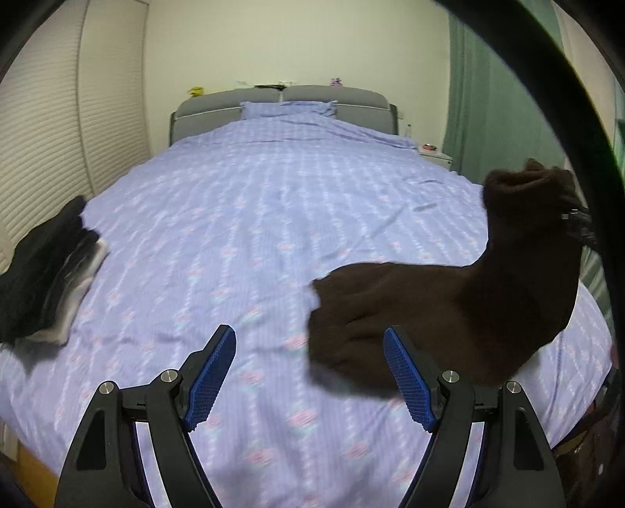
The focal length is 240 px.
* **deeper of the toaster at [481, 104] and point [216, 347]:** Not in view.
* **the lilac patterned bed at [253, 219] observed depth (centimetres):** 46.5
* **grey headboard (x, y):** [280, 97]
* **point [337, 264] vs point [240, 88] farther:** point [240, 88]
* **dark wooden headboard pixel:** Not in view.
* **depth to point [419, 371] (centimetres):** 7.5
